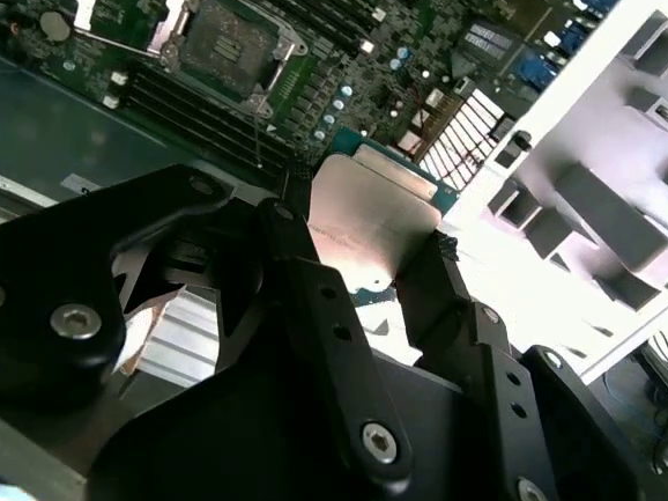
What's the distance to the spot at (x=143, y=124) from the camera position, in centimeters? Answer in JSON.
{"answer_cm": 36.6}

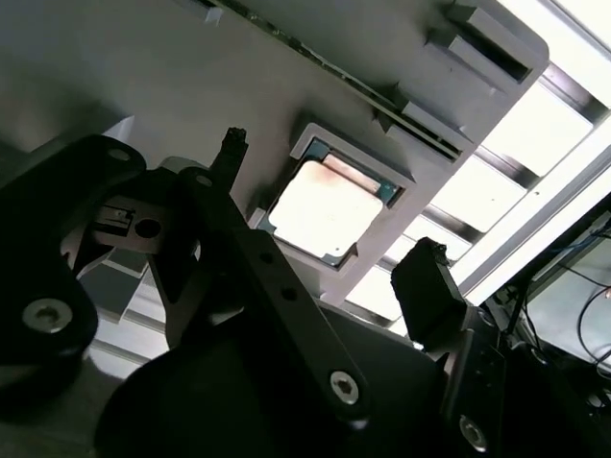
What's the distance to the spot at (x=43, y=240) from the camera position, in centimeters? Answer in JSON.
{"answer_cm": 6.7}

